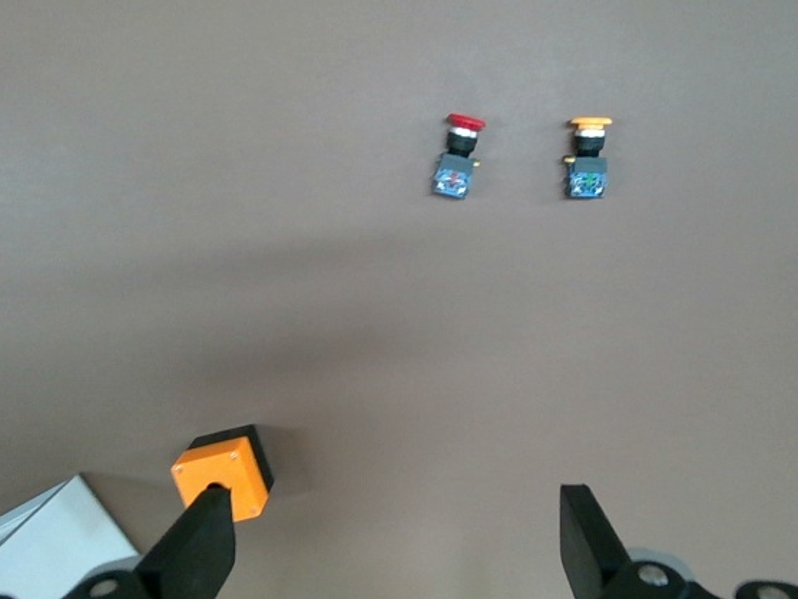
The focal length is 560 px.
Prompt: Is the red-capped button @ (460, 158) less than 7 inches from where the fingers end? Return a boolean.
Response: False

